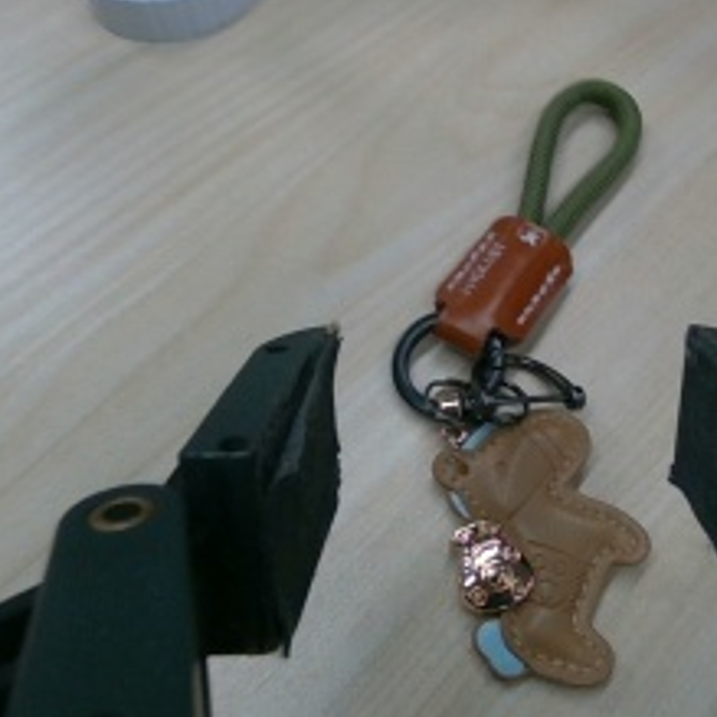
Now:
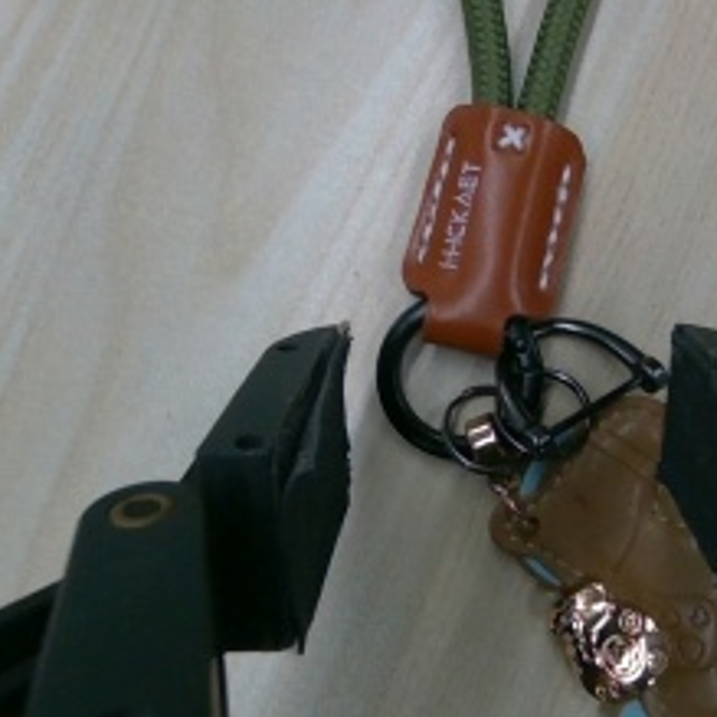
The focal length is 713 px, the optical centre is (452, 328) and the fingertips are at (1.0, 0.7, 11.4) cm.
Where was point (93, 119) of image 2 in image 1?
[282, 170]
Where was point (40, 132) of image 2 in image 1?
[247, 167]
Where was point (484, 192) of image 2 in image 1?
[503, 261]
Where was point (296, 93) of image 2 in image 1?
[410, 191]
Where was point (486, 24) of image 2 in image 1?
[536, 185]
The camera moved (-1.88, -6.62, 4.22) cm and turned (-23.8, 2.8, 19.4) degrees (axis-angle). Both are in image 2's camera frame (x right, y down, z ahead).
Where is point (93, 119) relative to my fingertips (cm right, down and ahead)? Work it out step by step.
Match in image 1: (282, 170)
Lens distortion: small
With the camera's turn undone = (282, 170) rotated by (23.8, -2.8, -19.4) degrees = (101, -100)
Disparity in y = -100 - 119 = -219 px
Pixels from centre = -100 - 328 = -428 px
Depth = (focal length × move down - pixels from centre × move ahead) / disparity = (713 × (-6.62) - (-428) × 4.22) / (-219) = (-4720.06 - (-1806.16)) / (-219) = -2913.9 / (-219) = 13.3 cm
Right of the camera = (x - centre x) × depth / focal length = (93 - 452) × 13.3 / 713 = -6.7 cm
Down from the camera = (y - centre y) × depth / focal length = (119 - 328) × 13.3 / 713 = -3.9 cm
Offset = (right, down, depth) - fingertips = (-6.7, -3.9, 13.3) - (1.0, 0.7, 11.4) = (-7.7, -4.6, 1.9) cm
Would closing now pinch that exact spot? no
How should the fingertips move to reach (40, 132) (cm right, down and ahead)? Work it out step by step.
Match in image 1: (247, 167)
Lens distortion: small
With the camera's turn undone = (247, 167) rotated by (23.8, -2.8, -19.4) degrees = (59, -90)
Disparity in y = -90 - 132 = -222 px
Pixels from centre = -90 - 328 = -418 px
Depth = (focal length × move down - pixels from centre × move ahead) / disparity = (713 × (-6.62) - (-418) × 4.22) / (-222) = (-4720.06 - (-1763.96)) / (-222) = -2956.1 / (-222) = 13.3 cm
Right of the camera = (x - centre x) × depth / focal length = (40 - 452) × 13.3 / 713 = -7.7 cm
Down from the camera = (y - centre y) × depth / focal length = (132 - 328) × 13.3 / 713 = -3.7 cm
Offset = (right, down, depth) - fingertips = (-7.7, -3.7, 13.3) - (1.0, 0.7, 11.4) = (-8.7, -4.4, 1.9) cm
Would closing now pinch that exact spot? no
